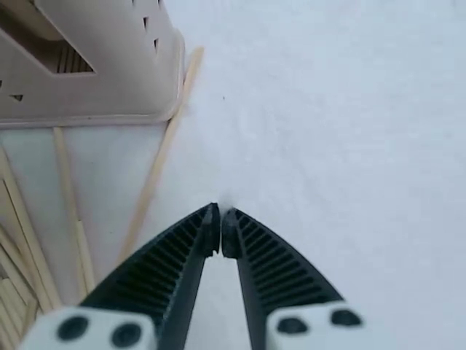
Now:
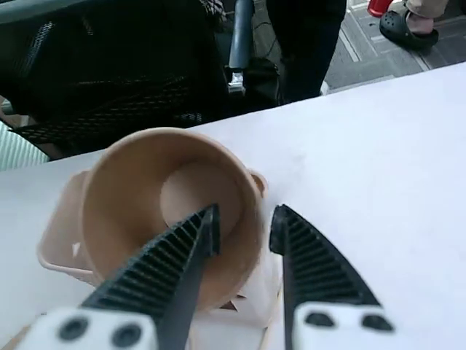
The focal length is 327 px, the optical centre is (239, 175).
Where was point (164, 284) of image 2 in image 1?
on the gripper
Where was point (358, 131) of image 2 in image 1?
out of view
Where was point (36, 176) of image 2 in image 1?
out of view
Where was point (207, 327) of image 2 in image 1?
[91, 132]
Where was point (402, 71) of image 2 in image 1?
out of view
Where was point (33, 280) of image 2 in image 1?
out of view
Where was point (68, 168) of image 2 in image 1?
out of view
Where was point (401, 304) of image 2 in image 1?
[364, 74]
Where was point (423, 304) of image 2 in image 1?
[394, 71]
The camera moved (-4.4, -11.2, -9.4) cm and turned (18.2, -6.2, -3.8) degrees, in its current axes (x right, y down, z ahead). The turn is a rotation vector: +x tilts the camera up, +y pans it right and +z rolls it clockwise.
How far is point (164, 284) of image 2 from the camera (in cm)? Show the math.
In image 1: it moves with the camera, so can't triangulate
Depth ≈ 9.3 cm
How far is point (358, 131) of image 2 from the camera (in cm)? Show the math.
In image 1: out of view, so can't triangulate
Depth ≈ 40.9 cm
